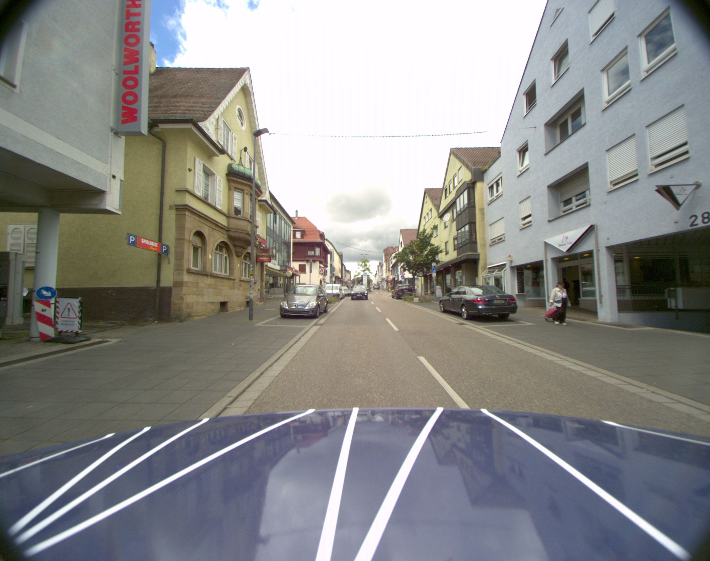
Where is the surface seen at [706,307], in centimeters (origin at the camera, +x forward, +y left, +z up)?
(870, -1220, -84)

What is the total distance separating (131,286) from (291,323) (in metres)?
6.20

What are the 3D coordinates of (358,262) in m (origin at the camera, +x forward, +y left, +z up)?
(50.13, -0.38, 4.23)

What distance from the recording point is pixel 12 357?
546cm

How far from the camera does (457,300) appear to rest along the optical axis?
1146 cm

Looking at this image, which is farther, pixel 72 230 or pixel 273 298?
pixel 273 298

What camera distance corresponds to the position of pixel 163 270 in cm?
959

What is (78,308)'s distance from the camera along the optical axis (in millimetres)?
6299

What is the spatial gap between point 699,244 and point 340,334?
50.3 ft

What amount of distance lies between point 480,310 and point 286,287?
24.5 meters

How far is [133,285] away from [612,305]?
17.6 meters

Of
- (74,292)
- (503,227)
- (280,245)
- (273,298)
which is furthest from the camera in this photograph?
(280,245)

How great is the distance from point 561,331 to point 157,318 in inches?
568

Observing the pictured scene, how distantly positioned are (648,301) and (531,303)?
14.7ft

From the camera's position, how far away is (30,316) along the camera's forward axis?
19.4ft

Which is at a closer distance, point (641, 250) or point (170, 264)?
point (170, 264)

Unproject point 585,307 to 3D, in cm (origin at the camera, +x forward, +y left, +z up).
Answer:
(1166, -1071, -114)

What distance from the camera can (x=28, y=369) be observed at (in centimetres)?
487

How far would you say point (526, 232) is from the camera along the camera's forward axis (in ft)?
43.1

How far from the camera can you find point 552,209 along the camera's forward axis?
11.5 m

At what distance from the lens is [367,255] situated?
53980mm

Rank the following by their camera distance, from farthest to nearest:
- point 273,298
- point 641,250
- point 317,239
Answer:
point 317,239 → point 273,298 → point 641,250

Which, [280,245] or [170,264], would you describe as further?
[280,245]
